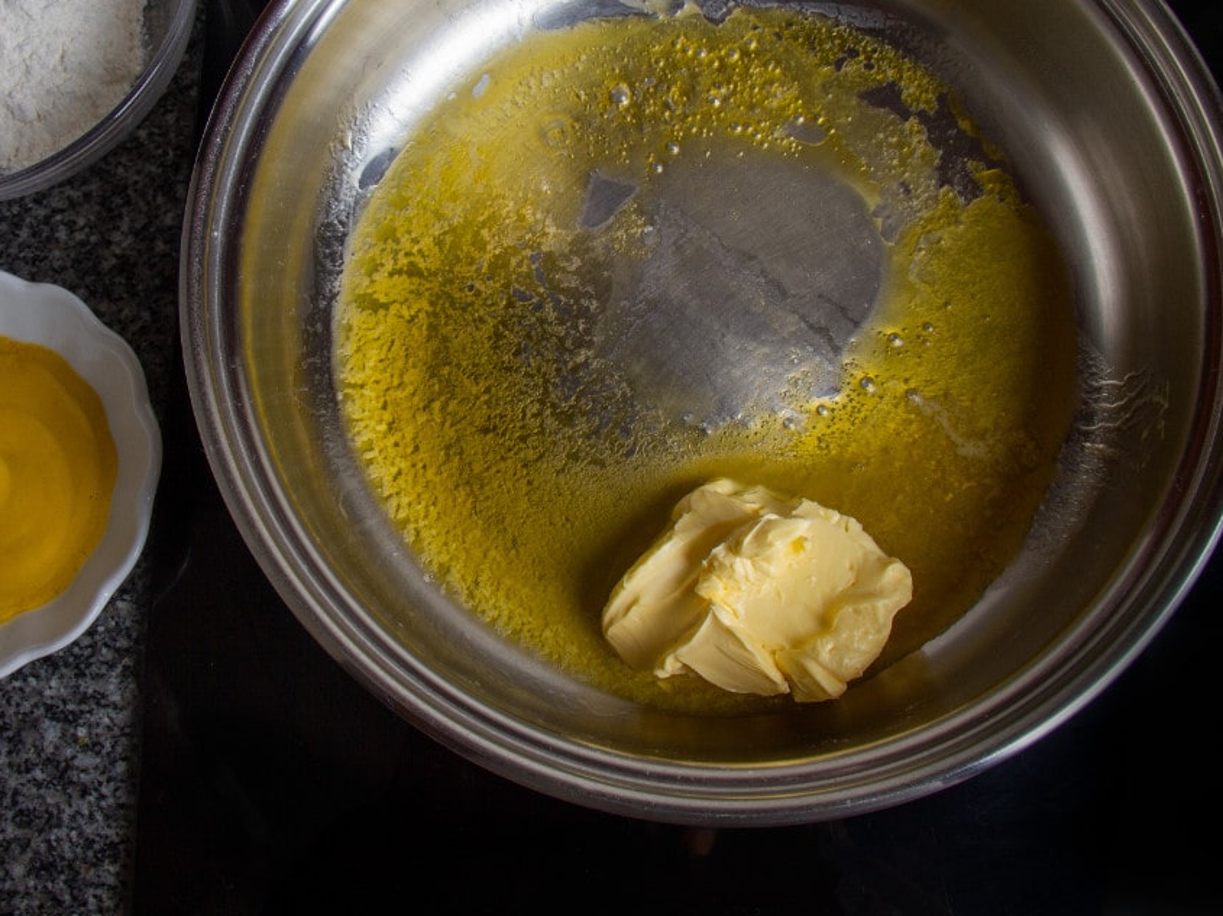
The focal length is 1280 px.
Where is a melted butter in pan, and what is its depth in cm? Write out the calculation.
Pixel: (702, 316)
Edges: (337, 337), (1067, 300)
Apparent size = √((1067 − 337)² + (337 − 300)²) = 731 px
Physical size ≈ 19.2 cm
Distance from the camera = focal length × physical size ÷ apparent size = 1280 × 19.2 ÷ 731 = 33.6 cm
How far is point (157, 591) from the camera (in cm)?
32.1
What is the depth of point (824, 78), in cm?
35.0
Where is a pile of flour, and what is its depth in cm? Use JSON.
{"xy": [7, 35], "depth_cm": 31.8}
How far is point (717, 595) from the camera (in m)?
0.289
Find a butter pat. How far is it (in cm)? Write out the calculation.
Pixel: (759, 596)
Edges: (610, 596), (908, 596)
Apparent size = 908 − 610 = 298 px
Physical size ≈ 6.9 cm
Distance from the camera = focal length × physical size ÷ apparent size = 1280 × 6.9 ÷ 298 = 29.6 cm
